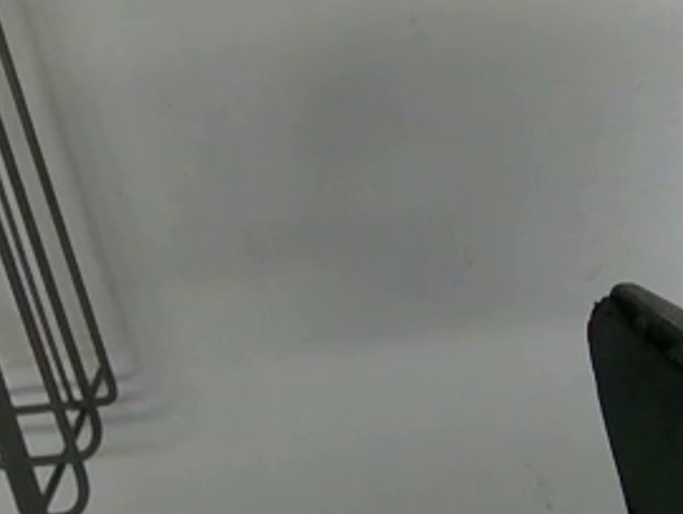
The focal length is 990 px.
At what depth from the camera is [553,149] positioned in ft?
0.999

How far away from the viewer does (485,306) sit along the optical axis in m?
0.329

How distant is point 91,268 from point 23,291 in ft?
0.095

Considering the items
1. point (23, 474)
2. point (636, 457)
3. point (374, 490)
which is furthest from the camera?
point (374, 490)

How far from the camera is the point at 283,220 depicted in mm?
332

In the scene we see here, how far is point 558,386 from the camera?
33.5 cm

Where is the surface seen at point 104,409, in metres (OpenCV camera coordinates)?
(-0.089, 0.057, 0.376)

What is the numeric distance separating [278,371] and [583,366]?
0.340 feet

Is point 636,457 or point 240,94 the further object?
point 240,94

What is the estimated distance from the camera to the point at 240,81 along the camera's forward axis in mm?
316

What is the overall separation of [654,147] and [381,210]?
3.39 inches

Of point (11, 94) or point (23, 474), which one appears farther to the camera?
point (11, 94)

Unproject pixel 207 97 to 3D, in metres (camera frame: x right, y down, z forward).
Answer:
(-0.044, -0.053, 0.321)

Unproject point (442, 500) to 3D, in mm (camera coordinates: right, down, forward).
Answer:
(35, 85, 361)

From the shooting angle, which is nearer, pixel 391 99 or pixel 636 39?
pixel 636 39

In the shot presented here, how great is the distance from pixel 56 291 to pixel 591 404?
190 mm

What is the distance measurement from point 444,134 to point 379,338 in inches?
2.97

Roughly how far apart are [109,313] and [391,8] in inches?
5.96

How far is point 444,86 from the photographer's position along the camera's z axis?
30.4 cm

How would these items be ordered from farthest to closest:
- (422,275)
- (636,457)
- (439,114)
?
(422,275) > (439,114) > (636,457)

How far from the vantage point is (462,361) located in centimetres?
33.8

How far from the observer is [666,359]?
122mm

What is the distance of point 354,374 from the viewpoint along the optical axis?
34.9 cm
